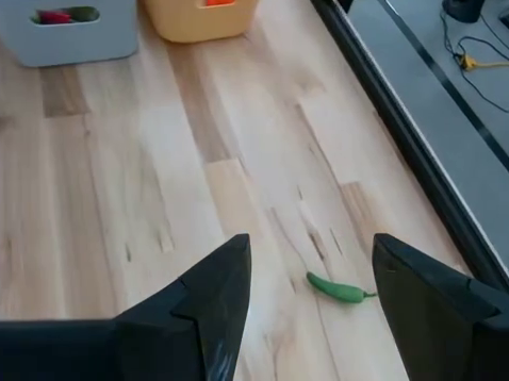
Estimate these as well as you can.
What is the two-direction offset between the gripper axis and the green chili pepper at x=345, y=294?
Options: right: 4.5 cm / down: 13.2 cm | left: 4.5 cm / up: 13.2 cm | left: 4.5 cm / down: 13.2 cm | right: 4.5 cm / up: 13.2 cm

right: 4.5 cm / down: 13.2 cm

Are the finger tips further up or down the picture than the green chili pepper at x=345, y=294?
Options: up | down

up

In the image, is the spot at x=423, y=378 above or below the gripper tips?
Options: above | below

below

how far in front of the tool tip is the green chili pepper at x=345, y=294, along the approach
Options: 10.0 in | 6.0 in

6.0 in

